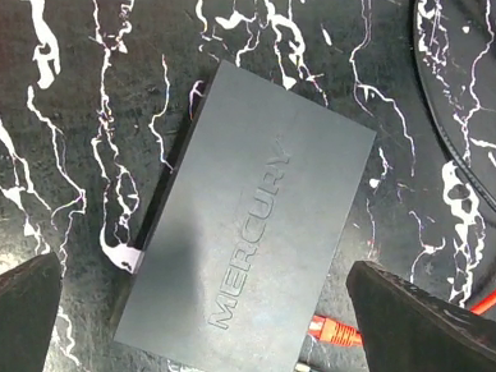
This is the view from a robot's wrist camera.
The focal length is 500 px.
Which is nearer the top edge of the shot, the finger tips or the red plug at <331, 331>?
the finger tips
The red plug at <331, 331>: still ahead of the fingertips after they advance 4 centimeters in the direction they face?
yes
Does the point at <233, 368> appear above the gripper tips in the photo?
no
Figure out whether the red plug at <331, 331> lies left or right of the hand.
right
